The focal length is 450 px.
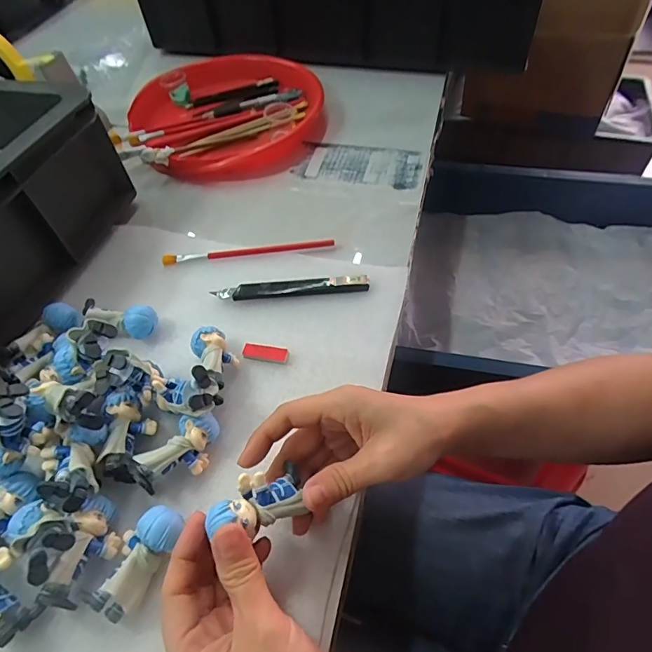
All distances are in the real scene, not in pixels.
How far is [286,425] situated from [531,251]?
0.619 m

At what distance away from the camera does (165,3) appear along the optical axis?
68.5 centimetres

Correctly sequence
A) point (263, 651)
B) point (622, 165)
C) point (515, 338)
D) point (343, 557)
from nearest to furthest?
1. point (263, 651)
2. point (343, 557)
3. point (515, 338)
4. point (622, 165)

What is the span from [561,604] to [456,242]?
0.581 m

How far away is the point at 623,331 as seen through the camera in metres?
0.647

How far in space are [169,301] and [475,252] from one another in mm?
532

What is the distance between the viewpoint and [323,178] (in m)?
0.524

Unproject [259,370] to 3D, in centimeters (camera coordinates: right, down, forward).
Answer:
(-5.3, 3.6, 36.3)

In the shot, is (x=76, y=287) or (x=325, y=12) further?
(x=325, y=12)

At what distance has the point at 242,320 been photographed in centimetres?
39.4

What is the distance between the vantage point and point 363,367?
0.362 metres

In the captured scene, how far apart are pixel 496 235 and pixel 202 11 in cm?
58.6

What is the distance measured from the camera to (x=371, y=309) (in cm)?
39.3

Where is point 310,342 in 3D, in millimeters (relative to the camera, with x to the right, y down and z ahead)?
(-13, 14, 376)

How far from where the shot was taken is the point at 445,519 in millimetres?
434

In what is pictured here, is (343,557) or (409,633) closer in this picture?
(343,557)

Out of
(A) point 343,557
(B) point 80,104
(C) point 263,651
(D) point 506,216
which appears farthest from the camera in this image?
(D) point 506,216

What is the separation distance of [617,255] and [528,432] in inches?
22.76

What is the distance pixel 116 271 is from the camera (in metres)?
0.442

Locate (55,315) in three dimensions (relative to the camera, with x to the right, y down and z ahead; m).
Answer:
(-0.231, -0.009, 0.386)

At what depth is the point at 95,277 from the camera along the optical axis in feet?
1.439

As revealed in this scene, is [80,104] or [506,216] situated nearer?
[80,104]

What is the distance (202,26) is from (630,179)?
0.728 meters
